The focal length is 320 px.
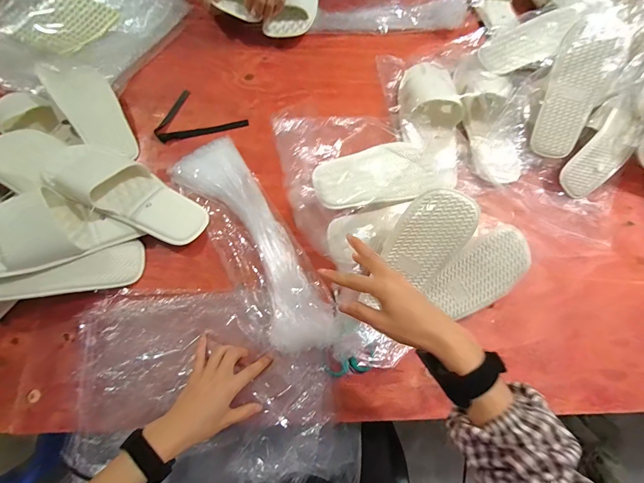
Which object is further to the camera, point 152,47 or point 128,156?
point 152,47

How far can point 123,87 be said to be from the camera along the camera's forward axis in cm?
66.2

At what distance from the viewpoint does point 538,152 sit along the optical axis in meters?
0.60

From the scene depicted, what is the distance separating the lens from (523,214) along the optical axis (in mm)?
592

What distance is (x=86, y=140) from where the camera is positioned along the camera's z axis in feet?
1.89

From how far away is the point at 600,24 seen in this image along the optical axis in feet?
1.76

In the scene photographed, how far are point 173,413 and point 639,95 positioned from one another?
0.92 meters

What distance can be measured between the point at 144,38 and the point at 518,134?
788mm

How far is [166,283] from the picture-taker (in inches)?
21.80

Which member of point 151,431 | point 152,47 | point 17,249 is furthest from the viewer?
point 152,47

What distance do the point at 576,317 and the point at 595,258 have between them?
0.377 ft

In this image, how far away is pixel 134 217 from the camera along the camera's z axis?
21.22 inches

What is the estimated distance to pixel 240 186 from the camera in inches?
22.78

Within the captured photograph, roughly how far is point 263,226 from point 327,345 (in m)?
0.22

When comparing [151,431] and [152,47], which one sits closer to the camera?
[151,431]

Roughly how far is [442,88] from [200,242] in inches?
21.35

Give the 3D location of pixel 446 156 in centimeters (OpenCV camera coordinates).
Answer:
(23.4, -16.0, 60.7)

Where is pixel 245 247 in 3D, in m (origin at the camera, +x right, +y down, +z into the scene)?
(-0.132, 0.010, 0.554)

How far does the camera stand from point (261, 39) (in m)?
0.71

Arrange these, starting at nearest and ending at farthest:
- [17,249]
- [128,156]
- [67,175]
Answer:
[17,249] < [67,175] < [128,156]

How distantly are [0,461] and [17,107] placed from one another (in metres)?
0.81

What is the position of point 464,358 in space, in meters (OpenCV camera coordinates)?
(0.140, 0.115, 0.316)
